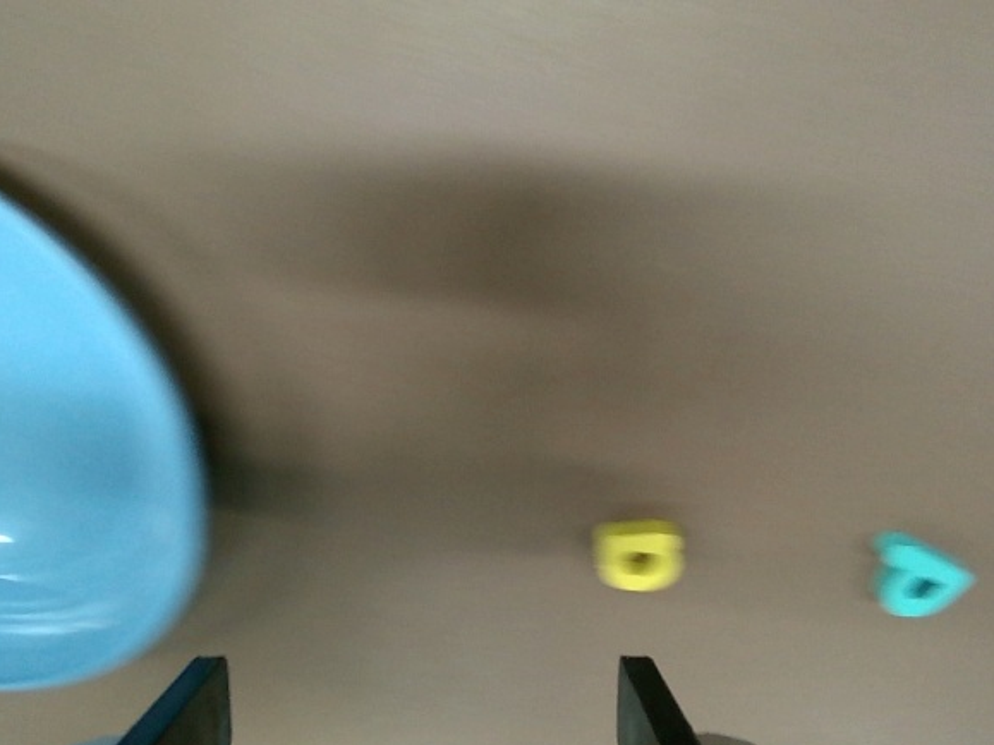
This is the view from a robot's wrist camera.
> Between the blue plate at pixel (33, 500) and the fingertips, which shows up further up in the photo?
The blue plate at pixel (33, 500).
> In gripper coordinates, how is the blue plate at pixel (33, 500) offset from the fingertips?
5.5in left / 1.1in up / 2.6in forward.
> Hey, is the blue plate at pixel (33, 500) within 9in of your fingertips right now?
Yes.
